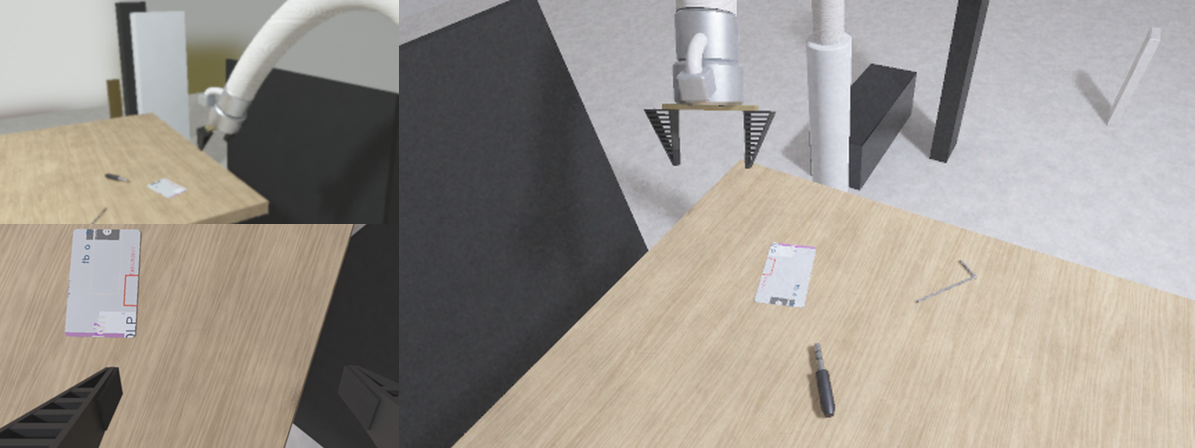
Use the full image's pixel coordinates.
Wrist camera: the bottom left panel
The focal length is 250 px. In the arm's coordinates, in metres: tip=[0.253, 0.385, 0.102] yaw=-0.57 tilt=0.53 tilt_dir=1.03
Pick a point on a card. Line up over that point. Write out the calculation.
Card: pixel (103, 283)
Where the gripper would land: (217, 366)
Gap right in the picture ≈ -0.087 m
Gap up in the picture ≈ 0.064 m
Picture right, in the arm's axes = (cos(yaw), sin(yaw)) = (cos(-0.57), sin(-0.57)) = (0.842, -0.540)
Picture up, in the arm's axes = (-sin(yaw), cos(yaw)) = (0.540, 0.842)
Move = gap right * picture right + gap up * picture up = -0.087 * (0.842, -0.540) + 0.064 * (0.540, 0.842) = (-0.039, 0.101) m
Target = tip + move = (0.253, 0.385) + (-0.039, 0.101) = (0.214, 0.486) m
Distance to move = sqrt((-0.039)^2 + 0.101^2) = 0.108 m
Lined up before the move (within 0.02 m)? 0.108 >= 0.02, so no
